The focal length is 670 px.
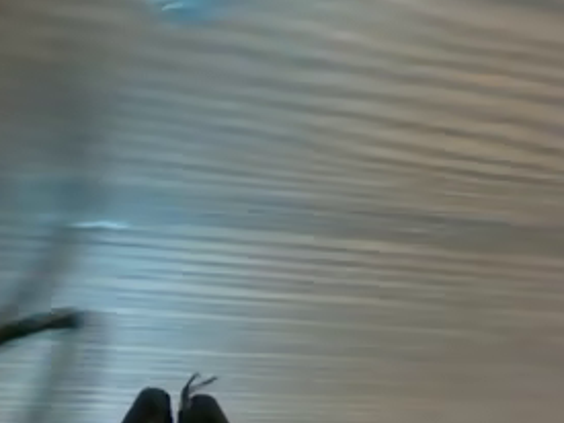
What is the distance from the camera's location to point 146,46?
5.59 inches

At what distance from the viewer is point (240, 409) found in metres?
0.212

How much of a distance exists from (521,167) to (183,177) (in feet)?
0.294

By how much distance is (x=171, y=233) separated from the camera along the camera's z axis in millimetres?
170

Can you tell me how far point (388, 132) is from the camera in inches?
6.67

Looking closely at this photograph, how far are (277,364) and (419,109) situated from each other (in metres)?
0.087

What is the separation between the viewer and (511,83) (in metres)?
0.170

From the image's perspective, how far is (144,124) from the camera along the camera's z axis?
15.2 centimetres

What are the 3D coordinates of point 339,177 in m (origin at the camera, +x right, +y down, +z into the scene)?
(0.014, -0.009, 0.173)

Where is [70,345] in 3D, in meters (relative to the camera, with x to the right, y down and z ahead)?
(-0.059, 0.038, 0.182)

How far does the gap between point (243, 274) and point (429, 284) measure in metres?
0.056

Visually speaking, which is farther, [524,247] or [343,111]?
[524,247]

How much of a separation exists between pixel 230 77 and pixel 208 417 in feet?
0.290

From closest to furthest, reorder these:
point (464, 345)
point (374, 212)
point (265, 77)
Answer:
point (265, 77), point (374, 212), point (464, 345)

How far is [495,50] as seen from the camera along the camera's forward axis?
164 mm

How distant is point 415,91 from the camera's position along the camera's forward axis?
0.541 feet

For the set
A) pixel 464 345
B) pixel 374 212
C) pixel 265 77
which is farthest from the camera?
pixel 464 345

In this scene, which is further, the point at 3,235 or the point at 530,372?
the point at 530,372

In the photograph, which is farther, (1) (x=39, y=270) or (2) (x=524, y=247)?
(2) (x=524, y=247)

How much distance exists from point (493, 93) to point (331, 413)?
4.47 inches

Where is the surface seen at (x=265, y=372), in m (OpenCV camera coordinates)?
(-0.006, 0.049, 0.205)

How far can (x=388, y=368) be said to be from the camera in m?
0.217

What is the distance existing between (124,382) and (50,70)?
0.322ft
